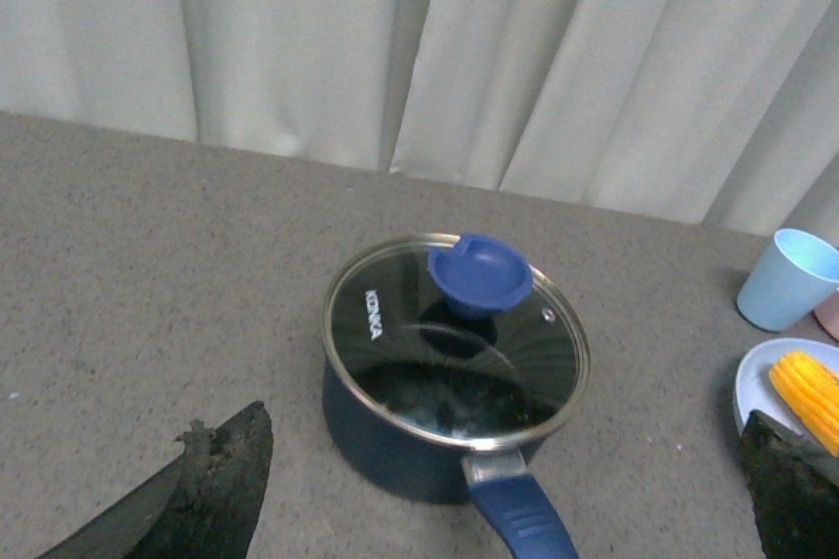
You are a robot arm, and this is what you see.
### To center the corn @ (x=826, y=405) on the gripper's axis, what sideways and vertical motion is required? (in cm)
28.8 centimetres to the right and 20.7 centimetres down.

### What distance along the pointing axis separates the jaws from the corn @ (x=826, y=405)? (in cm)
27.1 centimetres.

